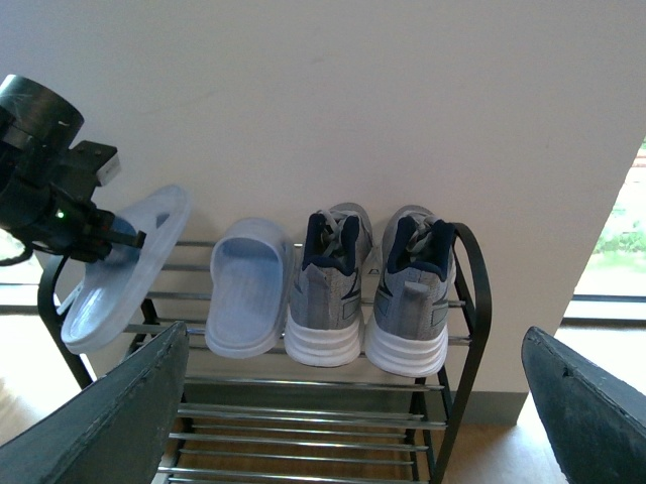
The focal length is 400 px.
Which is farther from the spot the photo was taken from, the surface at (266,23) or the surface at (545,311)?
The surface at (545,311).
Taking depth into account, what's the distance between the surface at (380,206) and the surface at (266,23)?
Approximately 27.1 cm.
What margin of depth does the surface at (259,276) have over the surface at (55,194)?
Approximately 16.9 cm.
